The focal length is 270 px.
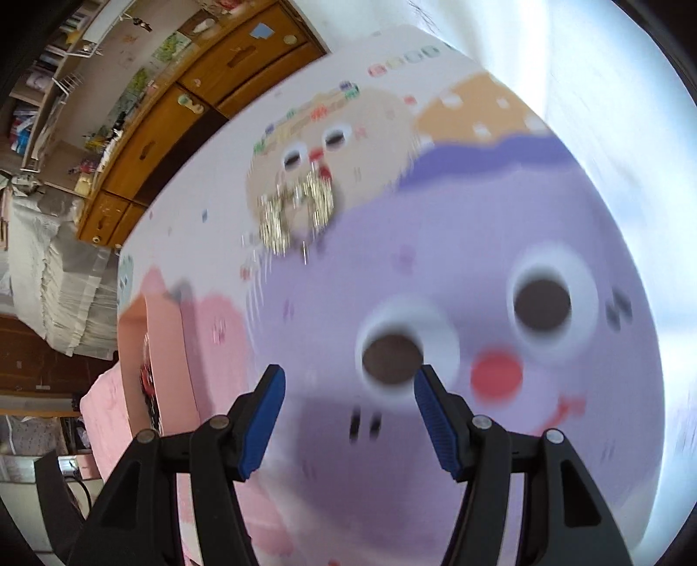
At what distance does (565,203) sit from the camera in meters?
0.126

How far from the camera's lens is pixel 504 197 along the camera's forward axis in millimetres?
144

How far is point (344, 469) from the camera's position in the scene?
0.165 m

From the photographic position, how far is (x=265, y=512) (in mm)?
189

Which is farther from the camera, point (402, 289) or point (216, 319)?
point (216, 319)

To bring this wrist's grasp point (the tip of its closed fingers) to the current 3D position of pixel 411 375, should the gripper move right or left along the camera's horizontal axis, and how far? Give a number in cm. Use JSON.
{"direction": "right", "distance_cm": 3.7}

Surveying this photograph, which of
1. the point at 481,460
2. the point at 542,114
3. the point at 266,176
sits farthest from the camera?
the point at 266,176

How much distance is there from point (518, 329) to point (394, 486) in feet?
0.433

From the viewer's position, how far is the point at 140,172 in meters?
0.616

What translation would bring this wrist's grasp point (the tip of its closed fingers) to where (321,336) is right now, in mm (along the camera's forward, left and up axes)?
(56, 21, 11)

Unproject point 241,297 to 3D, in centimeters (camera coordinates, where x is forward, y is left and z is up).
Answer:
(22.3, 9.6, 0.3)

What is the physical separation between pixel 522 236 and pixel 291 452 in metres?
0.228

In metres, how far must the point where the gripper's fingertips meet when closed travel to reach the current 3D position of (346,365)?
0.047

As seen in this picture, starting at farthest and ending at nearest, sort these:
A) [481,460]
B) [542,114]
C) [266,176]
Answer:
[266,176]
[542,114]
[481,460]

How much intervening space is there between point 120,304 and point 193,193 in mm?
286

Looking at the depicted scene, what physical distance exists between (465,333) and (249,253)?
188 millimetres

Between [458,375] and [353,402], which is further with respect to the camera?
[353,402]

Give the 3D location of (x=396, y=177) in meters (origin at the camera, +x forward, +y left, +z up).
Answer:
(0.177, -0.033, 0.089)

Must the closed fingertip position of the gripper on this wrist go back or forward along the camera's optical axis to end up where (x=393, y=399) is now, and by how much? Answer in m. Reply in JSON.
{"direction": "forward", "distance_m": 0.030}

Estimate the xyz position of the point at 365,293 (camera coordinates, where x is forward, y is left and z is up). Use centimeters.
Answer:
(17.6, -1.0, 0.4)

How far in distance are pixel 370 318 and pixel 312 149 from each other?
162 mm

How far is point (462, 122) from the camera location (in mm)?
160

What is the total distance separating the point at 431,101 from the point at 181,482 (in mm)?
526

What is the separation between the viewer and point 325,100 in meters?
0.218

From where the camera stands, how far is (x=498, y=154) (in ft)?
0.483

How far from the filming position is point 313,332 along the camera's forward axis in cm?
18.8

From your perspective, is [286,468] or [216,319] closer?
[286,468]
